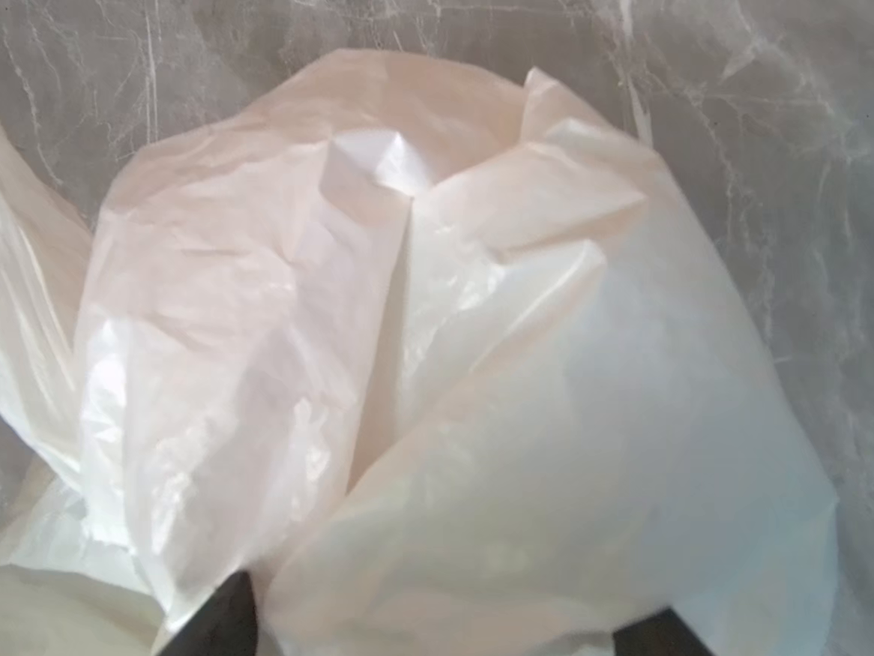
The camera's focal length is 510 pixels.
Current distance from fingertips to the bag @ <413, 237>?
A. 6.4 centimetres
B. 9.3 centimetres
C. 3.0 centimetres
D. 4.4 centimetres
A
